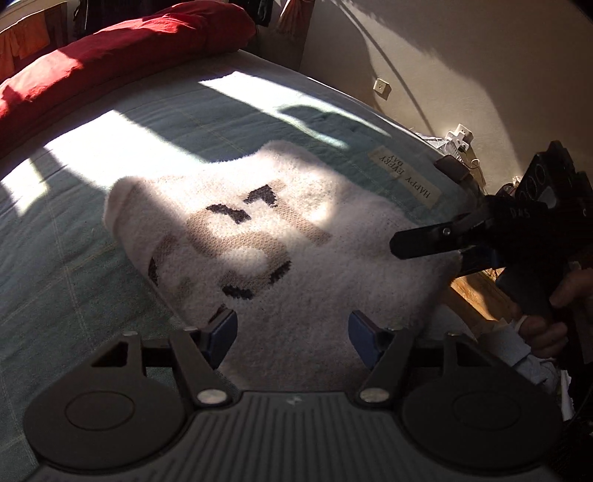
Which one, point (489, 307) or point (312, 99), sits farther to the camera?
point (489, 307)

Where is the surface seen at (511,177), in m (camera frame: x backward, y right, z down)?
(-1.166, 1.237, -0.416)

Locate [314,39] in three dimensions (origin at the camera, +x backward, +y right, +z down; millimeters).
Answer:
(-1499, 145, -1458)

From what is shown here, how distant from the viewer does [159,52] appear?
0.579 m

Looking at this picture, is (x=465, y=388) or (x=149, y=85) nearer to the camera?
(x=465, y=388)

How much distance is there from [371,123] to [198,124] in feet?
1.308

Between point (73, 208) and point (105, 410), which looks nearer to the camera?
point (105, 410)

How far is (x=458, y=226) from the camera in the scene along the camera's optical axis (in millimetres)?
141

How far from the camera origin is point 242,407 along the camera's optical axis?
0.058m

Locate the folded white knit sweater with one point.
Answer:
(297,267)

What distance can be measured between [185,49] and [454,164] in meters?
0.847

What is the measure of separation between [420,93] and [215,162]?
1.461m

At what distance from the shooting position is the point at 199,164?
401 millimetres

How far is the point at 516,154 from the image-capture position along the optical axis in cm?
107.4

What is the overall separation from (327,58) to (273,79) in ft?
4.014

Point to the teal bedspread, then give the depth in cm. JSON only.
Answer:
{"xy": [82, 260], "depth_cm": 27.2}

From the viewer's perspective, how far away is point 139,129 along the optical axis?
0.445m

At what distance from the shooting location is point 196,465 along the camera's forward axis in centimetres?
3.9

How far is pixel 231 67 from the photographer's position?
0.699 m
